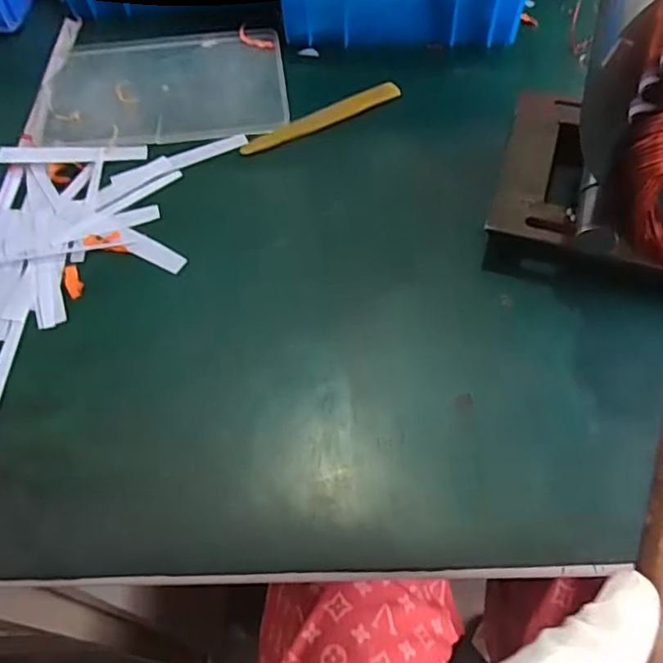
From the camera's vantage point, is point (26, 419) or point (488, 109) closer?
point (26, 419)

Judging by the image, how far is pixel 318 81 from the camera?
461 mm

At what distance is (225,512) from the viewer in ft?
1.019

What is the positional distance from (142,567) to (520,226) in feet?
0.895

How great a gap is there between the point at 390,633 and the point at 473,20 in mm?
469

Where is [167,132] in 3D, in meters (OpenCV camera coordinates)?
(-0.119, -0.145, 0.433)

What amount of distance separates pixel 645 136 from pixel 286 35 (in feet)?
1.083

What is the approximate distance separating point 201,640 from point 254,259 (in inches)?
31.41

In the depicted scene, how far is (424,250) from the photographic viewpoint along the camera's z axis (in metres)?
0.377

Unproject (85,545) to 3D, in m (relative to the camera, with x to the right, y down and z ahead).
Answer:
(-0.121, 0.105, 0.293)

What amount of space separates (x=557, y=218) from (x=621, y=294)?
2.17 inches

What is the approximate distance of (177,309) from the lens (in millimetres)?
353

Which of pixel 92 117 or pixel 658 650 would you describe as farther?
pixel 92 117

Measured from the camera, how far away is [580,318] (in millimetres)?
337

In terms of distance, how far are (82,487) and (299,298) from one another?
15.7 cm

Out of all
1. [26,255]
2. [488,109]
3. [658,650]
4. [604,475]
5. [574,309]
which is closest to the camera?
[658,650]

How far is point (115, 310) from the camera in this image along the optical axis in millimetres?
352

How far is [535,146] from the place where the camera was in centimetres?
37.5

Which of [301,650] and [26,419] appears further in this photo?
[301,650]

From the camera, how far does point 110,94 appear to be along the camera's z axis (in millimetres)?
450

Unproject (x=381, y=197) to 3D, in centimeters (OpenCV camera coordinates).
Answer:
(3.3, -9.0, 40.1)

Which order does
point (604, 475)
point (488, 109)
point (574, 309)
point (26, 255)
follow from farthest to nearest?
1. point (488, 109)
2. point (26, 255)
3. point (574, 309)
4. point (604, 475)

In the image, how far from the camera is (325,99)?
17.71 inches
